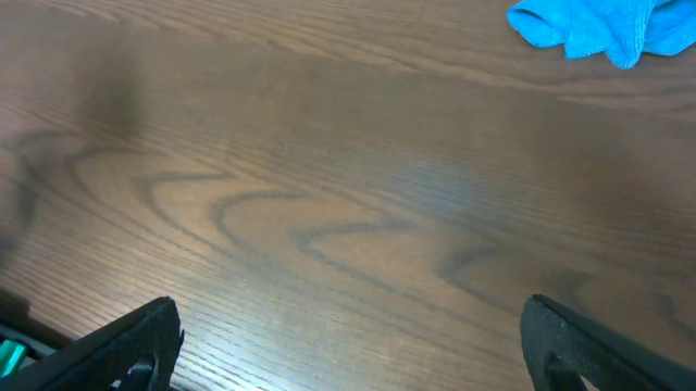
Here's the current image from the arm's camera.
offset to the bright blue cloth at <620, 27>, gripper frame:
28 centimetres right, then 8 centimetres up, then 32 centimetres forward
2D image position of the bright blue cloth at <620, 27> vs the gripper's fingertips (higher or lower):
higher
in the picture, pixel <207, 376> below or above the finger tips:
below
